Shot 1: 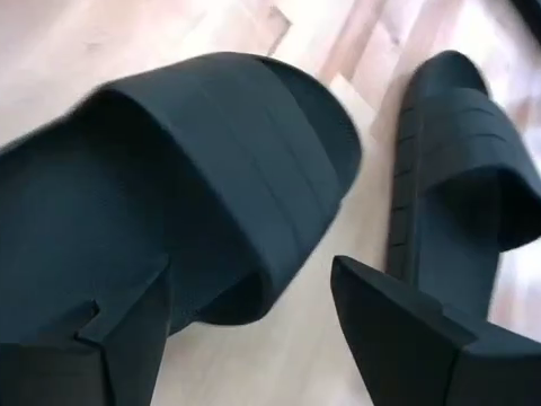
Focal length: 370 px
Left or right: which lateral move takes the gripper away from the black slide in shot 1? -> Left
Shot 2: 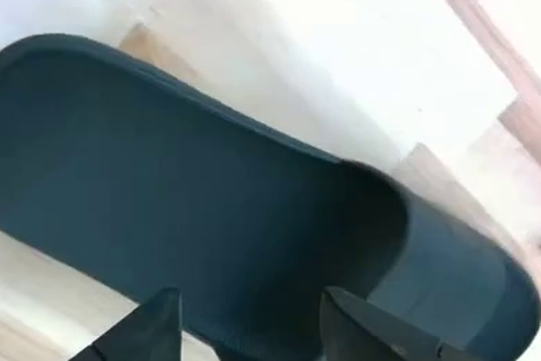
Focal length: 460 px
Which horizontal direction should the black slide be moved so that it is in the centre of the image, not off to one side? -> Right
